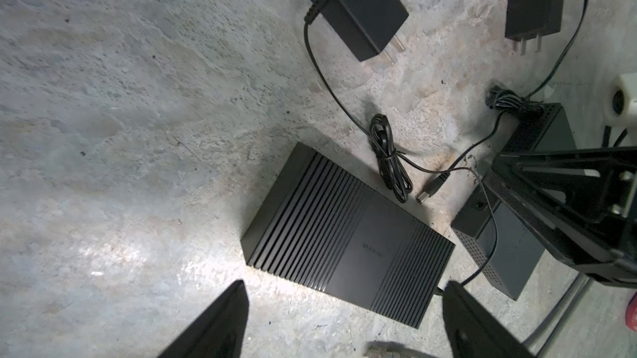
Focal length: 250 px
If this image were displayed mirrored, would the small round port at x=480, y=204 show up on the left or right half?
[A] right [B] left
B
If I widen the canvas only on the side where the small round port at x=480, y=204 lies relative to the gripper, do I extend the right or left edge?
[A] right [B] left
A
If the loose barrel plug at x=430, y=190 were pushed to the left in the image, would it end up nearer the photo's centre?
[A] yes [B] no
A
